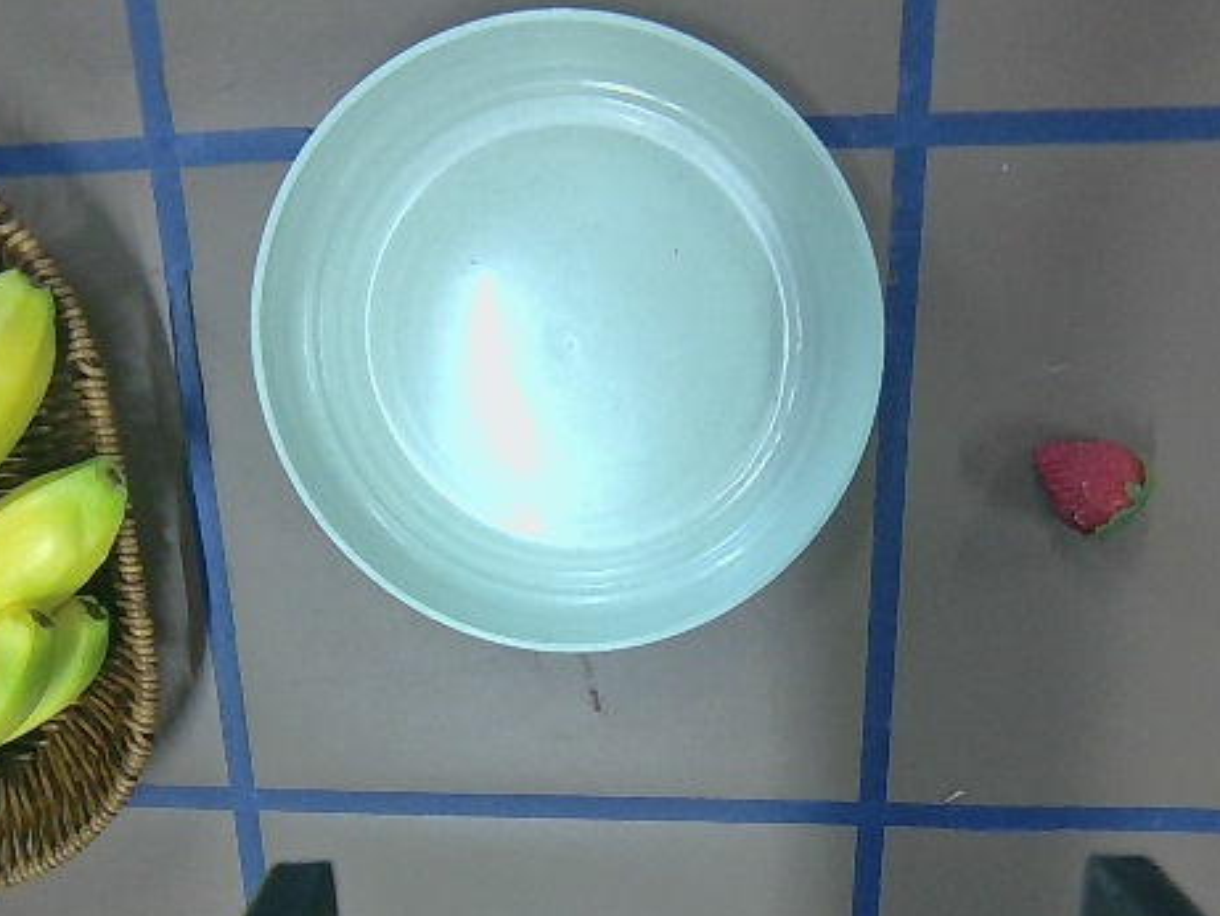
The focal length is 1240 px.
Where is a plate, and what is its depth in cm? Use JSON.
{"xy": [565, 289], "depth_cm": 39.9}
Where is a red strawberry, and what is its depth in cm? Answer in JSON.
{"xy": [1094, 480], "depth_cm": 38.5}
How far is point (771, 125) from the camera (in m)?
0.36
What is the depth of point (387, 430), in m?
0.41
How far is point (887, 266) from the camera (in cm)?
39.3
